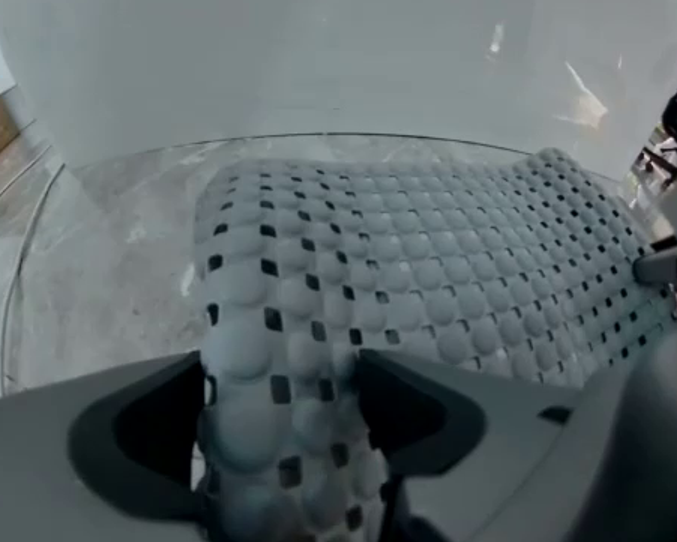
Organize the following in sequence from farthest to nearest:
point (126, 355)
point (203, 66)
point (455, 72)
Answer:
1. point (455, 72)
2. point (203, 66)
3. point (126, 355)

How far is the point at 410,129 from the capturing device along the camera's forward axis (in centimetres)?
29.0

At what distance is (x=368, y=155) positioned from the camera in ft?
0.86

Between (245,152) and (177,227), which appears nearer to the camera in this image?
(177,227)

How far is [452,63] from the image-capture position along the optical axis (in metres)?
0.21

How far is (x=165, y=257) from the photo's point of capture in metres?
0.17

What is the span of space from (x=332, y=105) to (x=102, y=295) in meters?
0.34

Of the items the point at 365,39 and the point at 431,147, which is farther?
the point at 431,147

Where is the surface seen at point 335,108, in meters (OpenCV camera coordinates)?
(0.004, -0.210, 0.254)

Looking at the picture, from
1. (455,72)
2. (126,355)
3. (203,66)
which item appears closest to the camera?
(126,355)

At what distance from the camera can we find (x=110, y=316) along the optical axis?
0.14 meters

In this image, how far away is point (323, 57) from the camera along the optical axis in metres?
0.20

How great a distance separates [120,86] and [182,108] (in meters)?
0.10

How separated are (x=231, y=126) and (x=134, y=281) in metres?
0.24

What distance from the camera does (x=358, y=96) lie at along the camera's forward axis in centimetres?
24.4

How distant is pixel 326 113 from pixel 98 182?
1.188 ft

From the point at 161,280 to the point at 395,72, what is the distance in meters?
0.35

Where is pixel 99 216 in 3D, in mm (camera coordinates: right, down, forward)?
(-291, -61, 178)

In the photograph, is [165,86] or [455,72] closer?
[165,86]

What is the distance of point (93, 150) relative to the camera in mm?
208

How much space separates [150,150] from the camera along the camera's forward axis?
24.3cm

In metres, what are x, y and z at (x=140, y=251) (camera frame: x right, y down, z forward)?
(-0.192, -0.015, 0.168)

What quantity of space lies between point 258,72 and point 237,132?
0.09 meters
